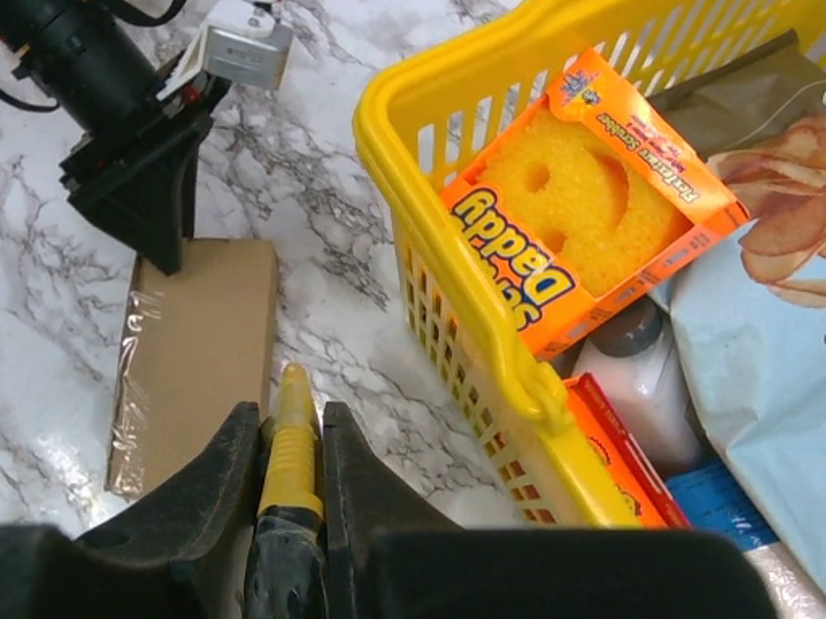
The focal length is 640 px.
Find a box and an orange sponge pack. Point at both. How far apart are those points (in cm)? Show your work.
Box: pixel (559, 313), depth ≈ 29.7 cm
Orange sponge pack: pixel (591, 202), depth ≈ 29.7 cm
Difference in the image plane ≈ 5.5 cm
Depth difference = 29.7 − 29.7 = 0.0 cm
Straight-line distance = √(difference in the image plane² + depth difference²) = √(5.5² + 0.0²) = 5.5 cm
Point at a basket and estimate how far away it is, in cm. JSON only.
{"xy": [668, 12], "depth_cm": 30.5}
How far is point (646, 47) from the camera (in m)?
0.325
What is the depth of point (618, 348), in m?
0.324
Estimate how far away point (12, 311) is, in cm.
50.1
